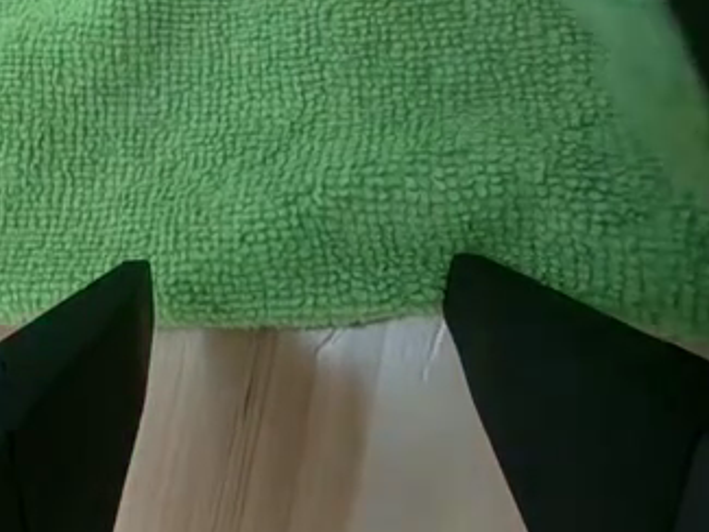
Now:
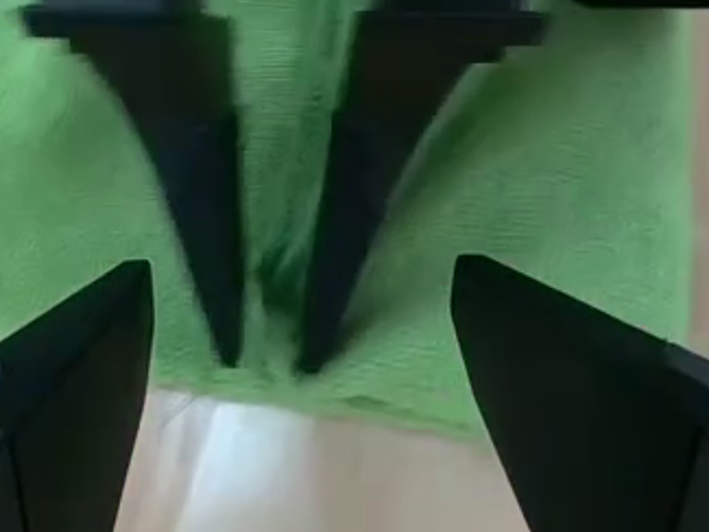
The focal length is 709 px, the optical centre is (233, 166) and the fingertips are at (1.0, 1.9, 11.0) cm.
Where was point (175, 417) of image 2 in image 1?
[327, 343]
